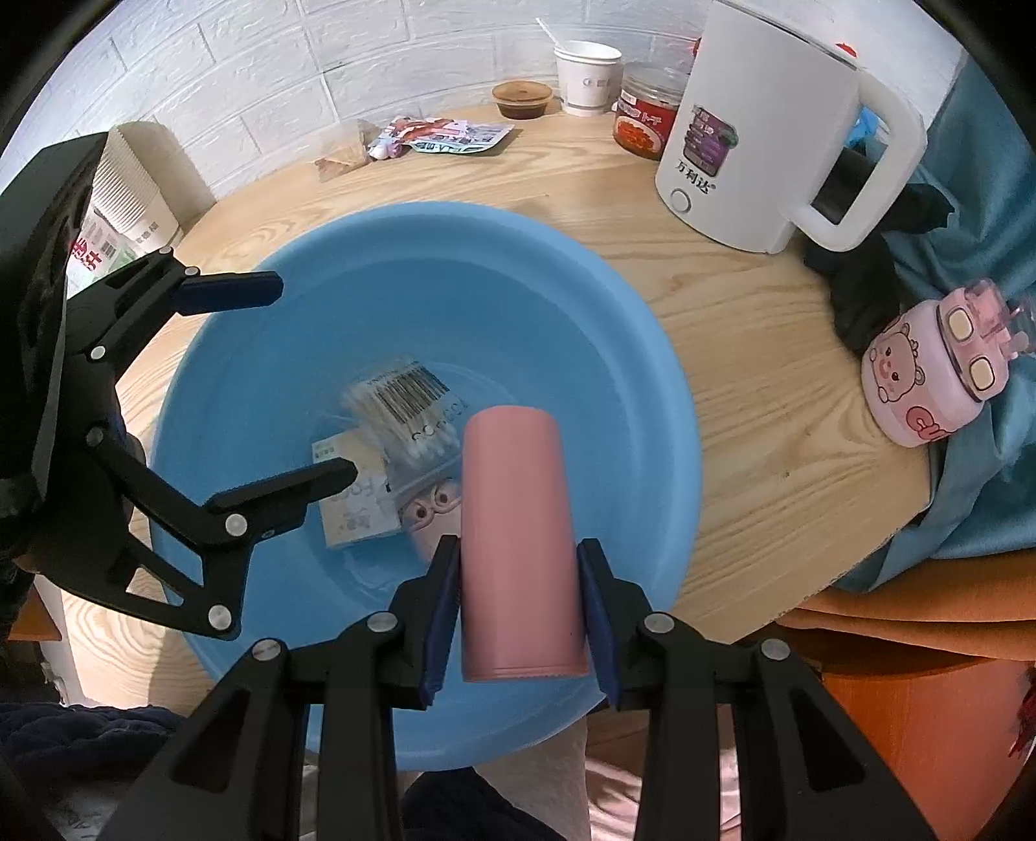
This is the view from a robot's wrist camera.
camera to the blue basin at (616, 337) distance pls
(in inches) 6 in
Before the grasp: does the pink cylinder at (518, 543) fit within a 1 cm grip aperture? no
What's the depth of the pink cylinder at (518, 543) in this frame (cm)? 10 cm
